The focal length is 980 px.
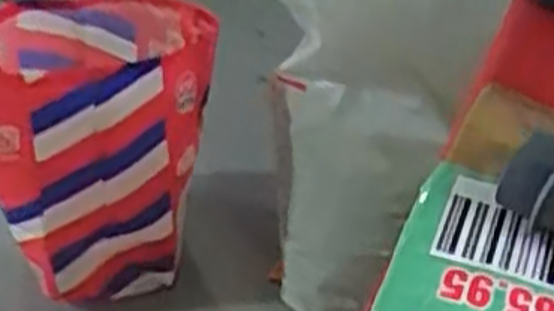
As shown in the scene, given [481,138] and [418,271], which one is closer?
[418,271]

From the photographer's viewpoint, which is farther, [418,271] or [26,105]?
[26,105]

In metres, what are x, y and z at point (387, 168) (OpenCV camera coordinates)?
(0.142, 0.016, 1.260)

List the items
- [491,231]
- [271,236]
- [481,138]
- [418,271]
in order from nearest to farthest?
1. [418,271]
2. [491,231]
3. [481,138]
4. [271,236]

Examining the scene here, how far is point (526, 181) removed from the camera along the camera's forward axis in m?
0.526

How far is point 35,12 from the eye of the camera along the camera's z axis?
4.561ft

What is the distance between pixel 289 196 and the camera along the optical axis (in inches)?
54.37

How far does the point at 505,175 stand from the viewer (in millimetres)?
537

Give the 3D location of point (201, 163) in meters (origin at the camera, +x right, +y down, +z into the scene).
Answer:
(-0.127, 0.014, 1.683)

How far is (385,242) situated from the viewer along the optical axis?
129.5 centimetres

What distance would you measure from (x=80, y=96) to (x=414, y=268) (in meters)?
0.869

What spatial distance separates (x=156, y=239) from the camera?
1.354 m

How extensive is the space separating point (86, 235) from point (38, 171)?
4.47 inches

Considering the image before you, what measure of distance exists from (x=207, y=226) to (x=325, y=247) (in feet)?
1.003

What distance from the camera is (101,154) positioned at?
1.293 metres

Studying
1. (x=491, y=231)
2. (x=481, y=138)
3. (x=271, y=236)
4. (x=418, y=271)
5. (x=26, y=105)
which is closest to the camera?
(x=418, y=271)

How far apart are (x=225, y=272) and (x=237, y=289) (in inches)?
1.80

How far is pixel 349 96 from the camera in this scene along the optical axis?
1.243 meters

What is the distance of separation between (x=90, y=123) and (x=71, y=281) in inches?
9.11

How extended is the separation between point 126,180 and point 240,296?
301 mm

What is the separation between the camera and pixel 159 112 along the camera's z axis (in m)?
1.286

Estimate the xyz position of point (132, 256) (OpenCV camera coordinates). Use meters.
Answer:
(-0.194, 0.137, 1.340)
